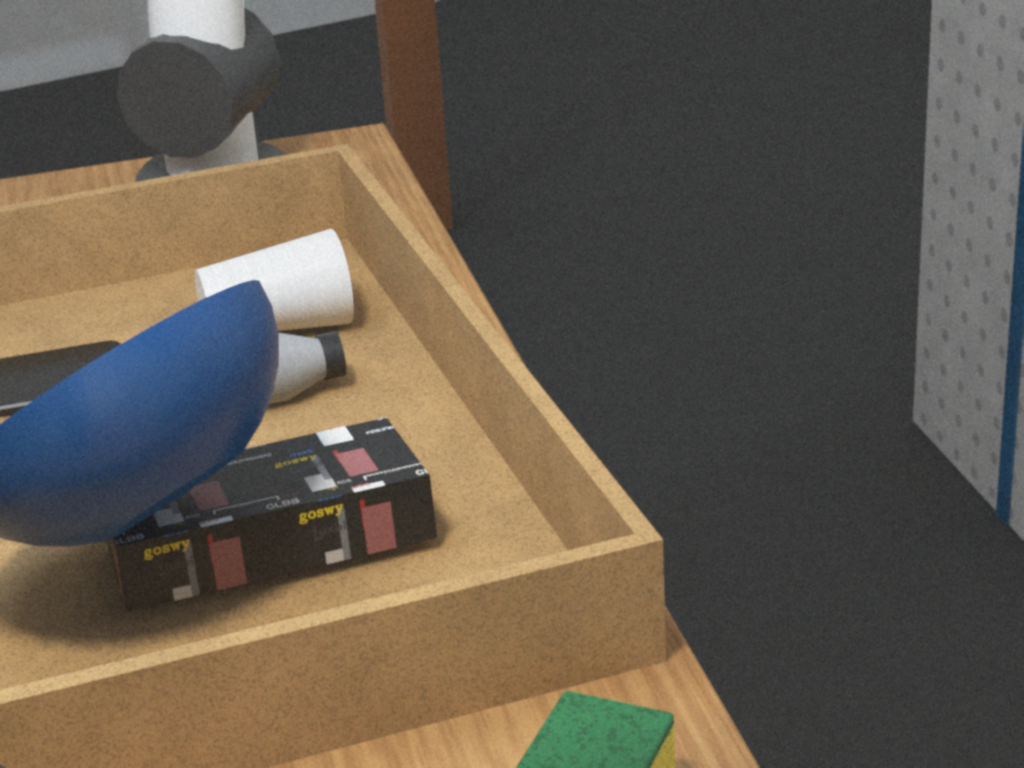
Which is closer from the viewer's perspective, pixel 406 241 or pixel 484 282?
pixel 406 241

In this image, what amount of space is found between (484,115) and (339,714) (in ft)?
10.002

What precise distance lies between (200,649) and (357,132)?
864mm

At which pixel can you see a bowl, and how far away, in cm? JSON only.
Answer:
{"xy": [140, 423], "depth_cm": 93.7}

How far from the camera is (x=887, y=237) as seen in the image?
10.791ft

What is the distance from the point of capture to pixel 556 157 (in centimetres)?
369.4

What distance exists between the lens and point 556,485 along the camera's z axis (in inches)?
42.89

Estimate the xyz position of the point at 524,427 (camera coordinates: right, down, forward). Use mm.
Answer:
(7, 25, 1127)

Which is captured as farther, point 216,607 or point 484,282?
point 484,282

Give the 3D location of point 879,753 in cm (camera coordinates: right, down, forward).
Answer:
(40.0, 40.2, 211.7)

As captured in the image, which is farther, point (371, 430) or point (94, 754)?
point (371, 430)

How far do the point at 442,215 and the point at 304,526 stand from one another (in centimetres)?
236.3

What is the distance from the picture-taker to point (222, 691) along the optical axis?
3.015 ft

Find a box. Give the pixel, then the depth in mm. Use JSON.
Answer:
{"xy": [279, 515], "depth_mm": 1061}

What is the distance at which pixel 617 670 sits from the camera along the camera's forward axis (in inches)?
39.18

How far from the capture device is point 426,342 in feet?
4.317

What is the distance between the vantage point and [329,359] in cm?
125.8

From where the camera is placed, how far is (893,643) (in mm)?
2290

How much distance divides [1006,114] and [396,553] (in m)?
1.429
